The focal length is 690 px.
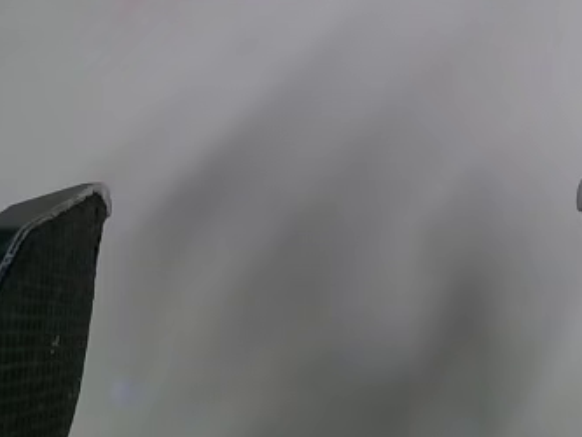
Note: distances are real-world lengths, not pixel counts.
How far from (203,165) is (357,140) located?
1.76 inches

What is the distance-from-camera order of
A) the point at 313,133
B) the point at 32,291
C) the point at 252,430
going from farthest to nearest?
1. the point at 313,133
2. the point at 252,430
3. the point at 32,291

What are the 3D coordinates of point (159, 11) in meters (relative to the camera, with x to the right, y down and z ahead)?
(-0.044, -0.069, 0.224)

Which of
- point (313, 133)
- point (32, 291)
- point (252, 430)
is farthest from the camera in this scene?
point (313, 133)

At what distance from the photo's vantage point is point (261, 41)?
0.217 metres

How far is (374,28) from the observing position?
217 mm

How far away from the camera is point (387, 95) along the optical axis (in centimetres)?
20.6

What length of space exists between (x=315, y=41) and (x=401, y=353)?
4.05 inches

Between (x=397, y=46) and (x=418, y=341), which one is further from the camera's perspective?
(x=397, y=46)

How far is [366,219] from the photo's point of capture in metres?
0.187

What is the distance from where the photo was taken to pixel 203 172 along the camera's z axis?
195mm

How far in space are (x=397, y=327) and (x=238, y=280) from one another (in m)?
0.042

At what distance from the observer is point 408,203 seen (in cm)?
18.8

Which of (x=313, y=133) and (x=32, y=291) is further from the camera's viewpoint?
(x=313, y=133)

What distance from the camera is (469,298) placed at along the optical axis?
17.1 cm

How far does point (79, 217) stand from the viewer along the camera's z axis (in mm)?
91

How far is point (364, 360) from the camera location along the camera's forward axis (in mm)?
168

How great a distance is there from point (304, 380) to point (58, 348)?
0.305ft

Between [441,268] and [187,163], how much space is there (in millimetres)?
75

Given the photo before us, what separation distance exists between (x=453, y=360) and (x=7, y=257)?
11.7 centimetres

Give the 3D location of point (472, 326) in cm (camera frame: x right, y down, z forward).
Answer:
(4.3, 2.5, 16.6)

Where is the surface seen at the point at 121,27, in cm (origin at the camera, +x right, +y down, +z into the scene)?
(-5.5, -6.3, 22.1)

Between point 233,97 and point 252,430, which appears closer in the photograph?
point 252,430
